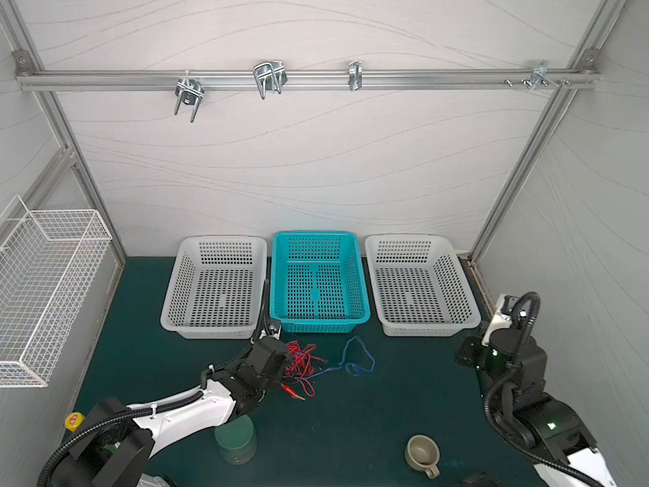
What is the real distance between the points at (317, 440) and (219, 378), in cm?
35.6
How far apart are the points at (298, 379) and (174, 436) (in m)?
0.467
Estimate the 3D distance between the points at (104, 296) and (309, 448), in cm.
78.6
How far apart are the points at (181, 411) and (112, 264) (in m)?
0.886
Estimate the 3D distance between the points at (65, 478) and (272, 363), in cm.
35.2
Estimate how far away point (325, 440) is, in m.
0.865
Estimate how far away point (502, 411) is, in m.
0.513
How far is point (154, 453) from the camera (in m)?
0.478
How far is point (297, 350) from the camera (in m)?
0.910
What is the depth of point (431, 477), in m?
0.789
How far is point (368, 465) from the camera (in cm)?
82.8
